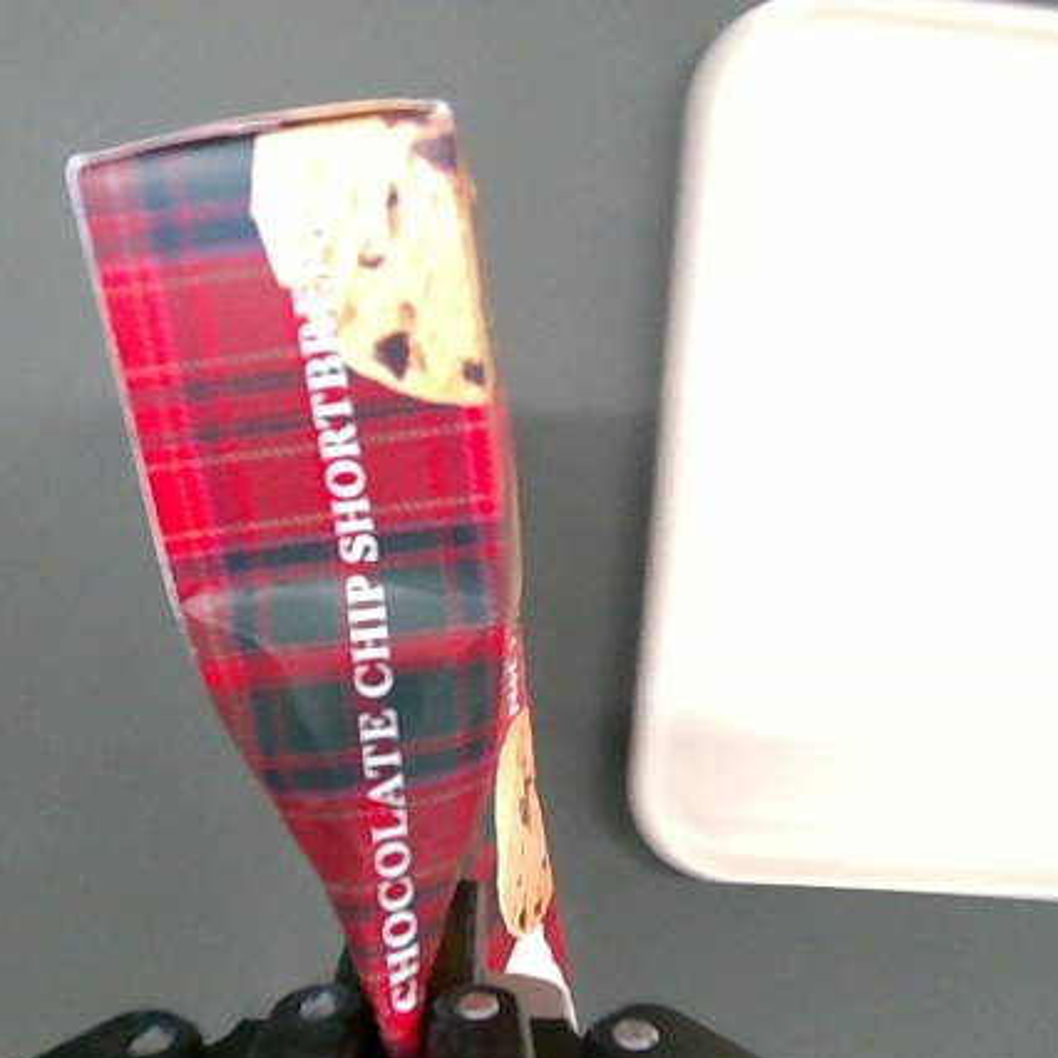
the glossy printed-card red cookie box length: 4 inches.
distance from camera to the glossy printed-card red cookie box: 4 inches.
